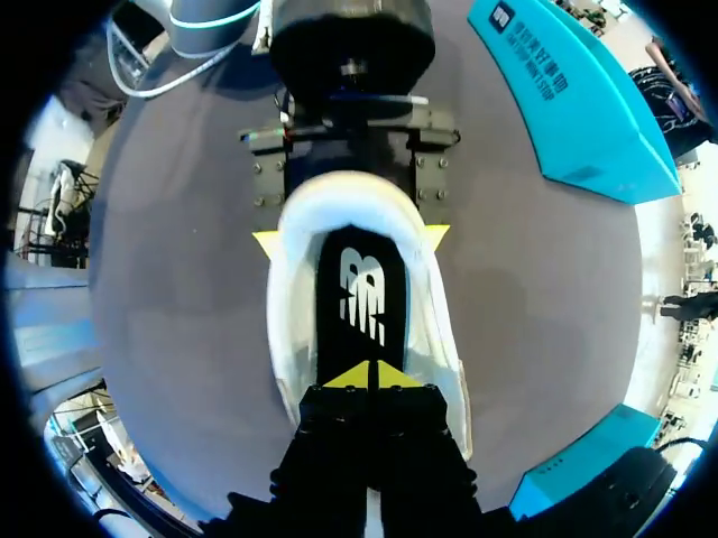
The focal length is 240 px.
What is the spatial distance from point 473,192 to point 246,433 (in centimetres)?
32.2

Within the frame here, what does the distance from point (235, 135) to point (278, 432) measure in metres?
0.293

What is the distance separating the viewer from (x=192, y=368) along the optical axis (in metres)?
0.168

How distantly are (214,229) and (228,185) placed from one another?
1.65 inches

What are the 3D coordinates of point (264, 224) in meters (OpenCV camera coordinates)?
(-0.064, -0.029, 0.124)

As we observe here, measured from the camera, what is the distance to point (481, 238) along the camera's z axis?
19.3 centimetres

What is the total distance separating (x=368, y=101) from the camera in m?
0.103

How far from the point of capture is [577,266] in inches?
8.12

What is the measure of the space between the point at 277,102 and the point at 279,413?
299mm

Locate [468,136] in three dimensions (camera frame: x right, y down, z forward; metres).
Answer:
(0.094, -0.140, 0.194)

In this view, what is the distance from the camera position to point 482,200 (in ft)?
0.637

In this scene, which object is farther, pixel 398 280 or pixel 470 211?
pixel 470 211

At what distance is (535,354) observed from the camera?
0.654 ft

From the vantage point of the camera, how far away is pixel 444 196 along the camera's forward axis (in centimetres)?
13.1

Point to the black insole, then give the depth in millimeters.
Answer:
(362, 296), 141 millimeters

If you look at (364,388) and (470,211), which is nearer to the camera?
(364,388)

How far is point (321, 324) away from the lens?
14.2cm
